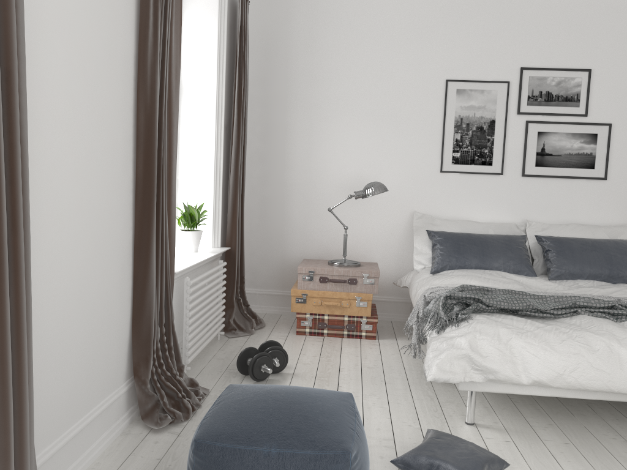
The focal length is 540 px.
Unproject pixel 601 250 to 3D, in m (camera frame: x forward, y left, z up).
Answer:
(4.24, -2.25, -0.12)

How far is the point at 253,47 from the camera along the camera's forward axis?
4.88 m

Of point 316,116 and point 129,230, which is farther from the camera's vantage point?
point 316,116

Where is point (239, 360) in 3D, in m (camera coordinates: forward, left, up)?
(3.32, 0.45, -0.76)

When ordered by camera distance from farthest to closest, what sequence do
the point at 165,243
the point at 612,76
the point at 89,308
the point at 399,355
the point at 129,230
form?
the point at 612,76 > the point at 399,355 > the point at 165,243 > the point at 129,230 > the point at 89,308

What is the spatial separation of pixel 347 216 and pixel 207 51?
185 cm

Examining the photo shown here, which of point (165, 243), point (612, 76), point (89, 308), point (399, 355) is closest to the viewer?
point (89, 308)

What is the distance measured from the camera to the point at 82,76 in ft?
6.75

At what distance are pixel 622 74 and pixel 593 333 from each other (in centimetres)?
297

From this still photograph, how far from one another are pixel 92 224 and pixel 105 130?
399 millimetres

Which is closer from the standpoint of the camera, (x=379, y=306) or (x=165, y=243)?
(x=165, y=243)

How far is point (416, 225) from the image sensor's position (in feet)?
15.4

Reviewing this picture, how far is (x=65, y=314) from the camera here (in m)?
2.01

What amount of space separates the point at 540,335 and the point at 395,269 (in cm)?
229

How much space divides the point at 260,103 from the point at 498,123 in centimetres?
212

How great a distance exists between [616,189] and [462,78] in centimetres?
166

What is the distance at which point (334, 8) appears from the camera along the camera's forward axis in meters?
4.80

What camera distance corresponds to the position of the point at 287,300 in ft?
16.5

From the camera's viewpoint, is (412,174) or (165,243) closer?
(165,243)

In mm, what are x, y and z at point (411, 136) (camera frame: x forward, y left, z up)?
(4837, -870, 875)

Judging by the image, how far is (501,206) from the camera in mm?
4829

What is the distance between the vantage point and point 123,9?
2379mm

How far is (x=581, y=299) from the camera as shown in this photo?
314 centimetres
